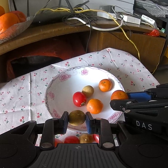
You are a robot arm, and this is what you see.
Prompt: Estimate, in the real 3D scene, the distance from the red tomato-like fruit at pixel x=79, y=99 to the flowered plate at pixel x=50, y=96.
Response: 6.9 cm

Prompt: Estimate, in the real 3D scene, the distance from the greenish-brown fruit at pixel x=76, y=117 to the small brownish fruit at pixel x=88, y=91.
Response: 10.8 cm

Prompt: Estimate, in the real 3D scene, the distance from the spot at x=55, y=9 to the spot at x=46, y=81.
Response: 40.3 cm

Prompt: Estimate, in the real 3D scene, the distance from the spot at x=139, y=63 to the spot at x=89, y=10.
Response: 28.8 cm

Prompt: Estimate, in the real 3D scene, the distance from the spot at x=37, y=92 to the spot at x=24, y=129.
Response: 20.9 cm

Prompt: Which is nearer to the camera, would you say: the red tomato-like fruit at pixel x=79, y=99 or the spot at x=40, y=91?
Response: The red tomato-like fruit at pixel x=79, y=99

